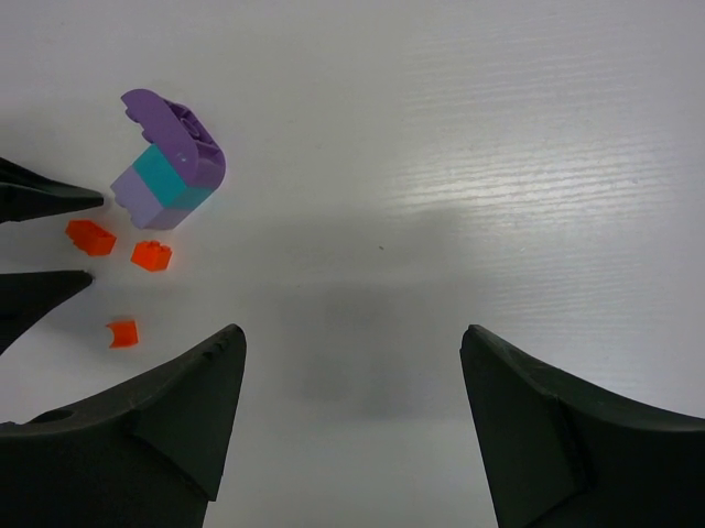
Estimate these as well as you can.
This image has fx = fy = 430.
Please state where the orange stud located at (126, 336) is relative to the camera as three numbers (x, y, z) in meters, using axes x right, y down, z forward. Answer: (-0.153, 0.046, 0.285)
